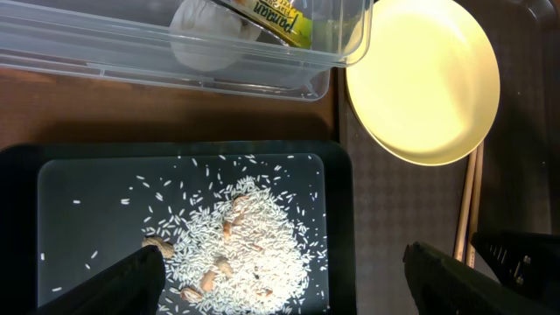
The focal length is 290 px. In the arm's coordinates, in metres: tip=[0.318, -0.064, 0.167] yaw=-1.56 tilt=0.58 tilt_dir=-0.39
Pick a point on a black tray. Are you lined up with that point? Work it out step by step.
Black tray: pixel (74, 158)
Going straight down, the gripper lands at: (235, 207)
Offset right in the picture ≈ -0.133 m
Offset up in the picture ≈ 0.041 m
Picture right, in the arm's axes = (cos(yaw), sin(yaw)) = (cos(-1.56), sin(-1.56)) = (0.011, -1.000)
Picture up, in the arm's axes = (-sin(yaw), cos(yaw)) = (1.000, 0.011)
Move = offset right * picture right + offset up * picture up = -0.133 * (0.011, -1.000) + 0.041 * (1.000, 0.011) = (0.040, 0.133) m
Goal = tip + move = (0.318, -0.064) + (0.040, 0.133) = (0.358, 0.069) m
Distance to move = sqrt(0.040^2 + 0.133^2) = 0.139 m
Lined up (within 0.02 m)? 0.139 >= 0.02, so no
